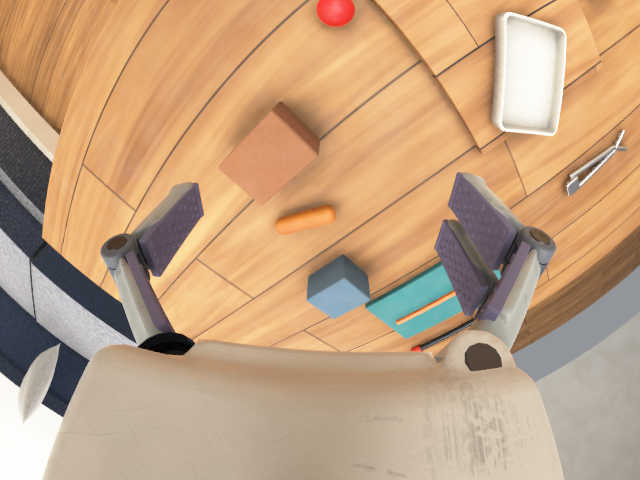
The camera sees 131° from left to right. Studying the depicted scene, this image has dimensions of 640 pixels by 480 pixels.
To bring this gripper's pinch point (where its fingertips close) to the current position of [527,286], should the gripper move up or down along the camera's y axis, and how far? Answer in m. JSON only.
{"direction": "down", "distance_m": 0.030}

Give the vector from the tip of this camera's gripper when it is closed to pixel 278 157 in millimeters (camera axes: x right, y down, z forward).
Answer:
(-40, -60, 122)

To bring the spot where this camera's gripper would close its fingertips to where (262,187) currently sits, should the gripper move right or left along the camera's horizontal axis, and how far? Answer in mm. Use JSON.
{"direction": "left", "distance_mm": 59}

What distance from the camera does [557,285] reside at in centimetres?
43.4

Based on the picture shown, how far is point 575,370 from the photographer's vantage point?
244.8 cm

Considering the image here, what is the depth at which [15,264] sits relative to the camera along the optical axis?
2.447 ft

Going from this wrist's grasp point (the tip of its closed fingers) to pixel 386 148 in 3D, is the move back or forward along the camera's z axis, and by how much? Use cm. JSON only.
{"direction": "forward", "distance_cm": 16.7}

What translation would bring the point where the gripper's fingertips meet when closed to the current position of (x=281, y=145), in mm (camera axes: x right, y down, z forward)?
(-37, -69, 115)

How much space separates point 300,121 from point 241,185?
3.52 inches

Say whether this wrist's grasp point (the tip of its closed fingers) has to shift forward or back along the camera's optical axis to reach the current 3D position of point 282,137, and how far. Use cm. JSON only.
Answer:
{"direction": "forward", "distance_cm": 11.0}

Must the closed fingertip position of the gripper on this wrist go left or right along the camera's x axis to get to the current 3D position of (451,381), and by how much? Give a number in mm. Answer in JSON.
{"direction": "right", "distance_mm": 19}

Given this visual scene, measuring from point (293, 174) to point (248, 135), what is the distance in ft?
0.187

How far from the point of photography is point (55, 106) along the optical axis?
2.865 feet

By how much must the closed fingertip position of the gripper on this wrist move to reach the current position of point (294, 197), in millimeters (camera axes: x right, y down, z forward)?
(-33, -35, 210)

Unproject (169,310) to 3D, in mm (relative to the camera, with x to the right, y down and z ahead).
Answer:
(-305, 143, 500)

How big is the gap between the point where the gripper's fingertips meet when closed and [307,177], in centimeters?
20.1

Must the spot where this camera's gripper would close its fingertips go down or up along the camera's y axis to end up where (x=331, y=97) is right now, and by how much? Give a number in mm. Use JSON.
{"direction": "up", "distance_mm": 130}

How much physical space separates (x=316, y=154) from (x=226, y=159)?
0.286 ft

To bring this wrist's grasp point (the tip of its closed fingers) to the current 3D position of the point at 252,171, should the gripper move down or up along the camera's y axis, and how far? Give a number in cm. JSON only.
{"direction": "up", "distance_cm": 4.9}

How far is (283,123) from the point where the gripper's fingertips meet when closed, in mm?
137
